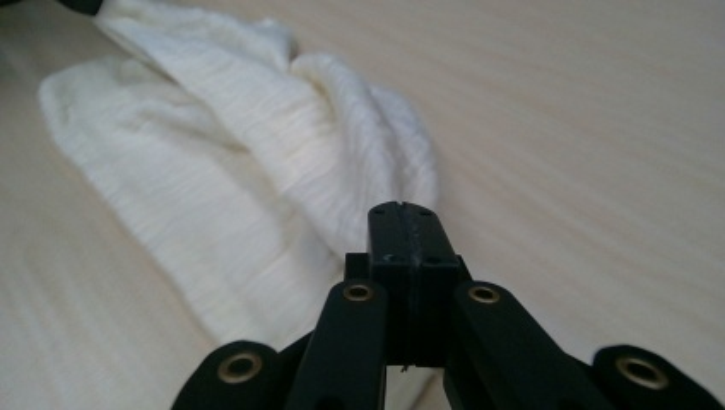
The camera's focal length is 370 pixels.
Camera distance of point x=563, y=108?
Approximately 233 mm
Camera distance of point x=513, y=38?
Approximately 276 mm
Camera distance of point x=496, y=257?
Approximately 174 mm
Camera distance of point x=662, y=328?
Approximately 155 mm
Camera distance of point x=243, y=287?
Approximately 164 mm
